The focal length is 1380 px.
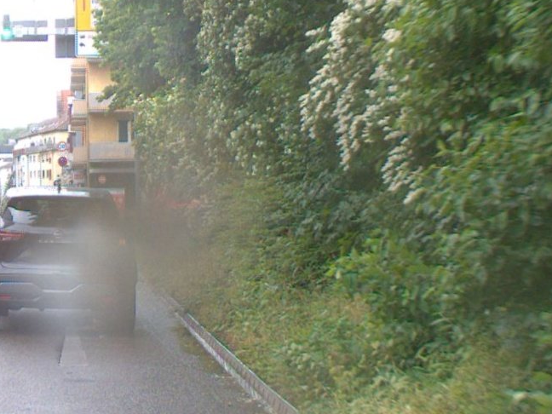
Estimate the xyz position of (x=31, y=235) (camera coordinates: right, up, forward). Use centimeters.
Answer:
(-261, -29, 1457)

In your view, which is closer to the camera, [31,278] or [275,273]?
[275,273]

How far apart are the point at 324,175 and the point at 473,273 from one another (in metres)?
5.78

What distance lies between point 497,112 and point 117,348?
313 inches

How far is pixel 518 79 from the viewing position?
6575mm

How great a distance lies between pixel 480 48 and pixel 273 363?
5.07 metres

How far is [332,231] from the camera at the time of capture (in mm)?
12793

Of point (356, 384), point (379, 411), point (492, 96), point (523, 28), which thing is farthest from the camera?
point (356, 384)

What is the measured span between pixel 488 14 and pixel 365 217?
492cm

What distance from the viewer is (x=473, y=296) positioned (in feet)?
21.2

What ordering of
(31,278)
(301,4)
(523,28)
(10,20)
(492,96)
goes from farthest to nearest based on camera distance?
(10,20), (31,278), (301,4), (492,96), (523,28)

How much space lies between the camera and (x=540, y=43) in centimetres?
549

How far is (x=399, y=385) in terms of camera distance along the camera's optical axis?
8.49 metres

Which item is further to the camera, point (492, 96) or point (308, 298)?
point (308, 298)

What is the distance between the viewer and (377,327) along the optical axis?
9117 mm

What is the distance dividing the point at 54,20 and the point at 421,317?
42.7 meters

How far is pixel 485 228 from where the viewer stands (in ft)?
20.8

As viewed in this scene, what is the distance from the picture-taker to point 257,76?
12.4 m

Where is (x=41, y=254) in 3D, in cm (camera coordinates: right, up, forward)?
(-251, -49, 1461)

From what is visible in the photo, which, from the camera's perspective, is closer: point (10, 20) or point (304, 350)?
point (304, 350)

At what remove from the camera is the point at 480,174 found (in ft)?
19.4

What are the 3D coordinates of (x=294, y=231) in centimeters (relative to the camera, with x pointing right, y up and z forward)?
(16, -22, 1345)

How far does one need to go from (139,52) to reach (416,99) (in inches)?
1006
